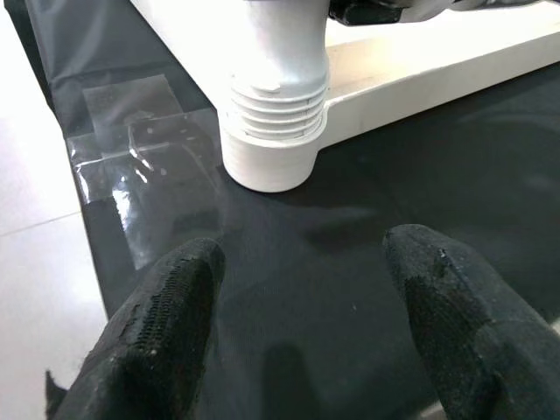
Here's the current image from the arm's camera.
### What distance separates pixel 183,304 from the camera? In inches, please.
Around 2.8 in.

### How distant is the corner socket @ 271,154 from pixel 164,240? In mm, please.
Around 71 mm.

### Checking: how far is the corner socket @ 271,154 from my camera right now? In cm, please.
Around 17.8 cm.

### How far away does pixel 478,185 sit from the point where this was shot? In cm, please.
Around 23.4 cm.

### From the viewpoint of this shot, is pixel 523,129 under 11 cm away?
No.

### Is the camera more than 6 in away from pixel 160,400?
No.

